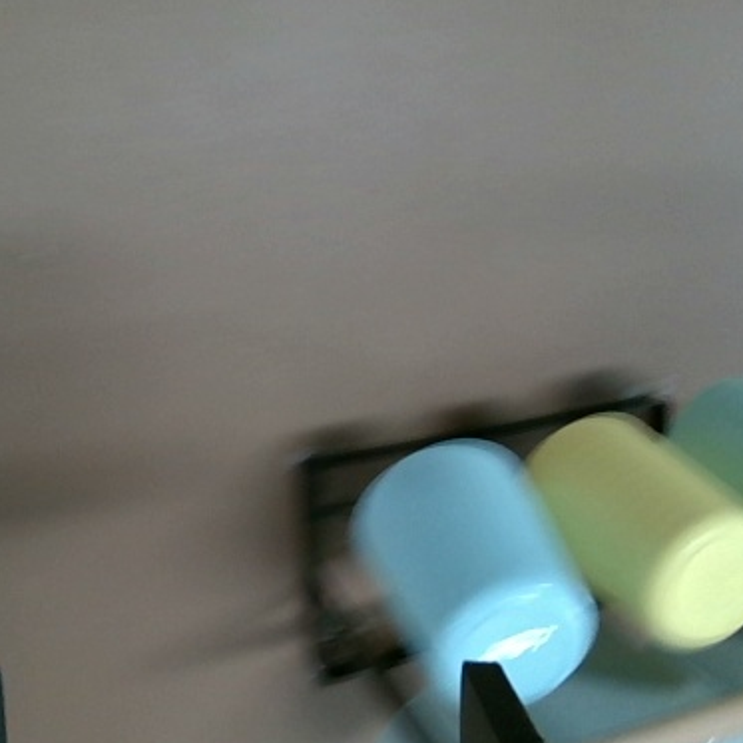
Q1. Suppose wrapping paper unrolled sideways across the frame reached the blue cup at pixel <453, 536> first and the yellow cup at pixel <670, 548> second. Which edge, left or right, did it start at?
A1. left

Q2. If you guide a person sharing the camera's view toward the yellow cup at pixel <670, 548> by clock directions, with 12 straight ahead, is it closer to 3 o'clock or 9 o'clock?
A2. 3 o'clock

